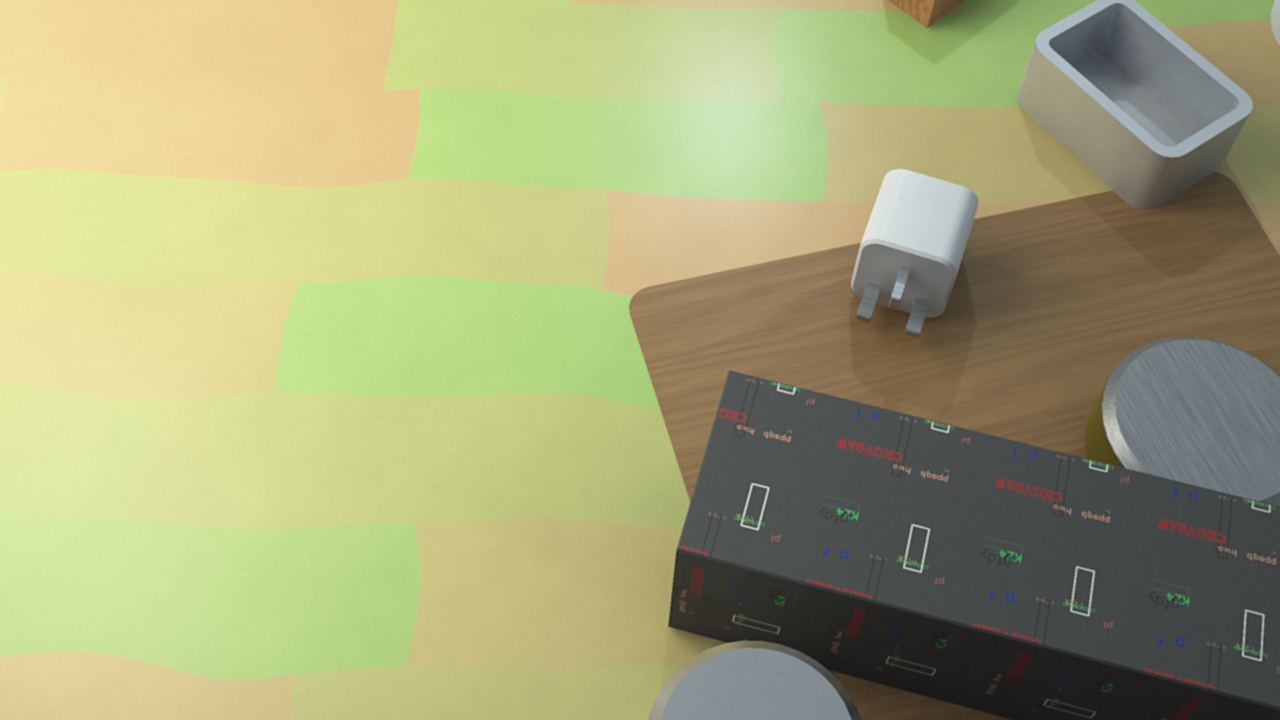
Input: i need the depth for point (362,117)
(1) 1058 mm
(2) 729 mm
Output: 2
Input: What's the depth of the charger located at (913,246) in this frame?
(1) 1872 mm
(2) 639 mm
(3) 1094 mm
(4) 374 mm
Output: 2
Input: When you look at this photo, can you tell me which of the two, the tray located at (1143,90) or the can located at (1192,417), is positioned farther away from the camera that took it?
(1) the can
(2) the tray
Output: 2
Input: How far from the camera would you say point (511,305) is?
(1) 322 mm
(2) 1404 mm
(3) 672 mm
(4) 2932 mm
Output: 3
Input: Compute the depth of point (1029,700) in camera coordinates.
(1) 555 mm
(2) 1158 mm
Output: 1
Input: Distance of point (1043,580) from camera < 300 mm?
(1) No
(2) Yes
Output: 1
